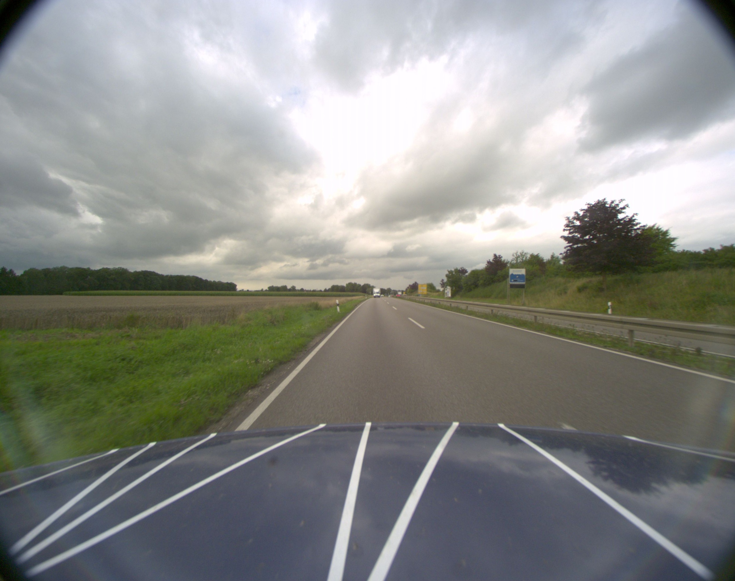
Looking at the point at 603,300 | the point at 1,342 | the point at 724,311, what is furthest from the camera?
the point at 603,300

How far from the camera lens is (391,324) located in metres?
12.9

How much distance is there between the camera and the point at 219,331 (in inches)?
392

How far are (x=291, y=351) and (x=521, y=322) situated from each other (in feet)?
35.8

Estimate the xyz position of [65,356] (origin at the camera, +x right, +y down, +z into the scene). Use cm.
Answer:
(-737, 152, 627)

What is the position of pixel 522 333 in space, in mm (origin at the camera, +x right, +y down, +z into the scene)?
(5714, 1498, 9634)

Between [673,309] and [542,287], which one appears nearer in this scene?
[673,309]

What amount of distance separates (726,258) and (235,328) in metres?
35.7

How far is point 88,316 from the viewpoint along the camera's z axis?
12.0 m

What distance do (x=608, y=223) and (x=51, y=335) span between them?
3753cm

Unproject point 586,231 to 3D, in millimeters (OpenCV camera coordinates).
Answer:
(21812, -6224, 25859)

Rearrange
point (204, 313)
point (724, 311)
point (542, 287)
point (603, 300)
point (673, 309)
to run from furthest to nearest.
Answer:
point (542, 287), point (603, 300), point (673, 309), point (724, 311), point (204, 313)

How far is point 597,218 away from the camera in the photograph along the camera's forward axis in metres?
25.1

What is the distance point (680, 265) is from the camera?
936 inches

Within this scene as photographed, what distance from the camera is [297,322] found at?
49.1ft

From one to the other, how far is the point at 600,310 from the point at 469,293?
4901 centimetres

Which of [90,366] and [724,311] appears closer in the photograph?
[90,366]

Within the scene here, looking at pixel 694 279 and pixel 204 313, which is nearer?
pixel 204 313

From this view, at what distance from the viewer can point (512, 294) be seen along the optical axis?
46.4m

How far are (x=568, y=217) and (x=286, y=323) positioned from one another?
29.6 metres

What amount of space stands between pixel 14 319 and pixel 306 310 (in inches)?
549

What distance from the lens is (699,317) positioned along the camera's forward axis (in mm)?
15743

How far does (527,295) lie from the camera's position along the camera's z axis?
41.6 metres
